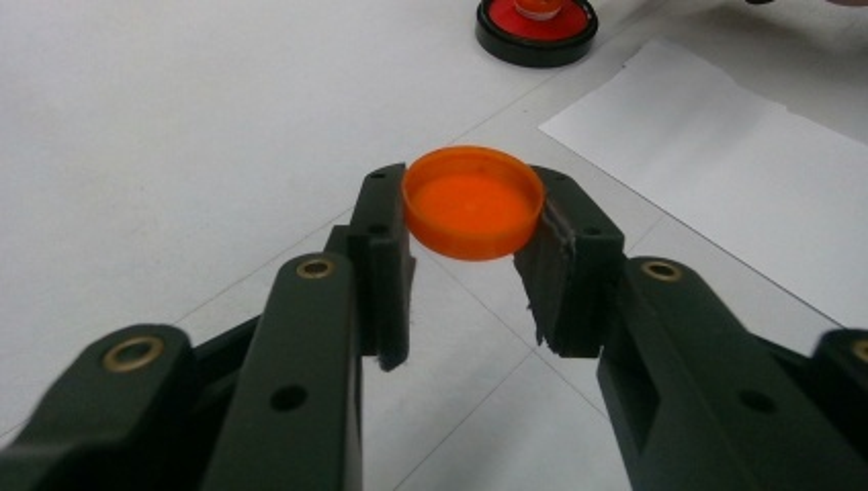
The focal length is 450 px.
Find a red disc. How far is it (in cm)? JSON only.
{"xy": [566, 25], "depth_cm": 24.7}
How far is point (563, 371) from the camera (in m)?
0.150
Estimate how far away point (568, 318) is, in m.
0.089
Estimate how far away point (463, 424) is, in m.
0.140
